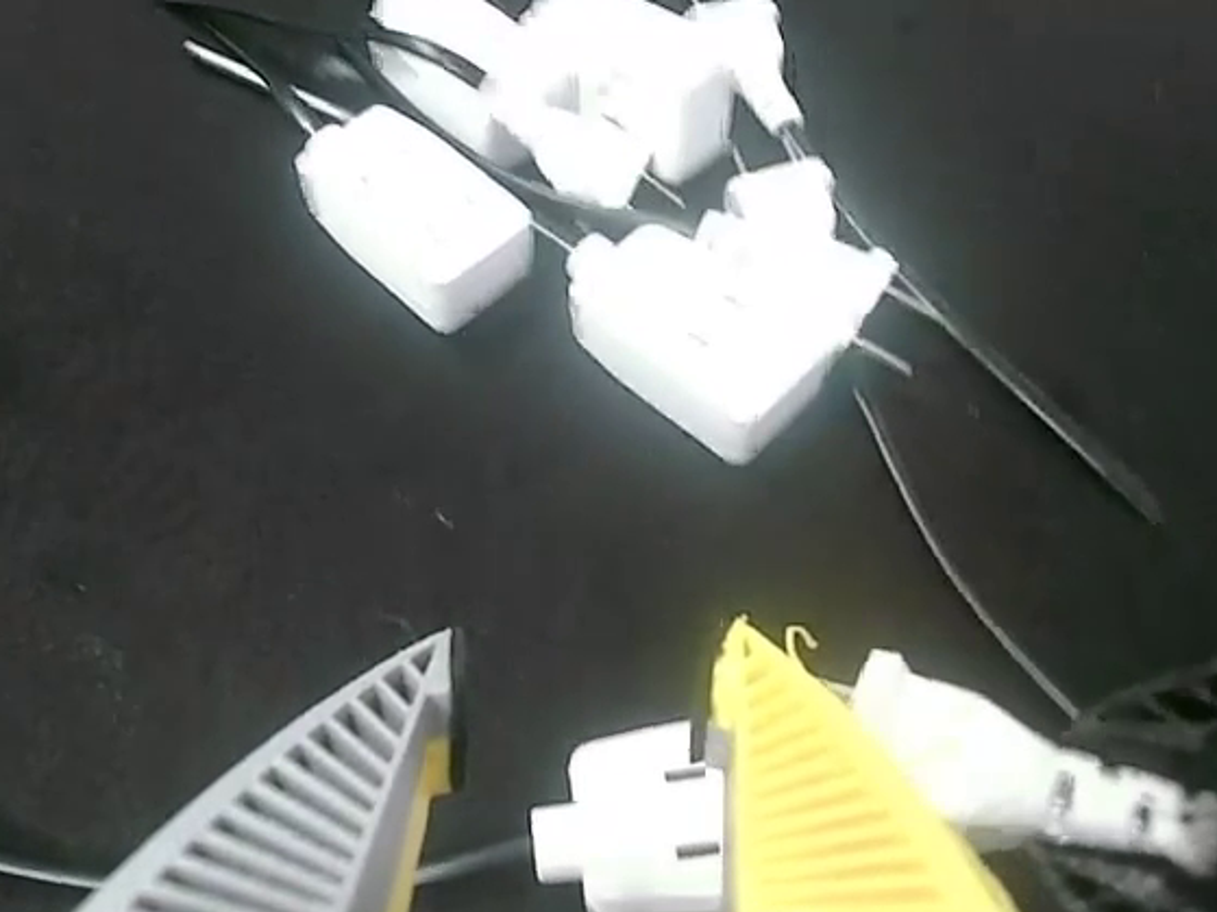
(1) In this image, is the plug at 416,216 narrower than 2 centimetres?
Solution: no
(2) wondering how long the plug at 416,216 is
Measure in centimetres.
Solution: 5.6 centimetres
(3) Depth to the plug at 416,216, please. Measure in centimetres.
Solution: 21.2 centimetres
